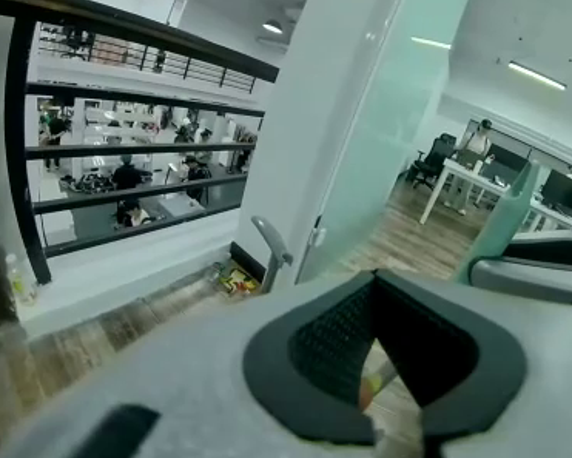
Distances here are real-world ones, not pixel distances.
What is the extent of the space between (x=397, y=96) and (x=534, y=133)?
15.377 ft

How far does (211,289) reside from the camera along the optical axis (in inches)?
45.53

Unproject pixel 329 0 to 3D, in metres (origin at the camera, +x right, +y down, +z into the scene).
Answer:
(0.095, -0.848, 0.603)

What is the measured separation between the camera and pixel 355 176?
997 millimetres

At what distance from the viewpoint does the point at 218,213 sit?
4.374ft

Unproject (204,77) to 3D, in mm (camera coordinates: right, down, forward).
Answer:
(-2364, -3654, 5347)

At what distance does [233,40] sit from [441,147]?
5.416m

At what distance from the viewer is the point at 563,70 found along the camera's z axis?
4.950 ft

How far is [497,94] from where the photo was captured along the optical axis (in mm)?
2746

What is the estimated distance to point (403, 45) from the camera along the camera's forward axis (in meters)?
0.646

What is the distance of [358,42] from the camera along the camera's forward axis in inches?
23.66

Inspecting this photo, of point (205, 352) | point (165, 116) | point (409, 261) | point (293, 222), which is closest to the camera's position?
point (205, 352)

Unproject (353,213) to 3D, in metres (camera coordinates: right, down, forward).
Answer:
(0.364, -0.076, 1.246)

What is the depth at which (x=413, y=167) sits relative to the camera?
12.764 ft

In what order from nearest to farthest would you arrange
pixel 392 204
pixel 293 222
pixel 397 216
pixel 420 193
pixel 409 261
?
pixel 293 222 < pixel 409 261 < pixel 397 216 < pixel 392 204 < pixel 420 193

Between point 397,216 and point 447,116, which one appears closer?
point 397,216

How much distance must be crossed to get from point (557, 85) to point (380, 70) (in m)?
5.076

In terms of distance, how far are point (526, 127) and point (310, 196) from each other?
16.609 feet

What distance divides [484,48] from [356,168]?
493.5 cm

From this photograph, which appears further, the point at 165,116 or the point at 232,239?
the point at 165,116

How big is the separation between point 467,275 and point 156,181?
6.318 meters

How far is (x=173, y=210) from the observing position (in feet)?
13.958

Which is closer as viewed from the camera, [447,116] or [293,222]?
[293,222]
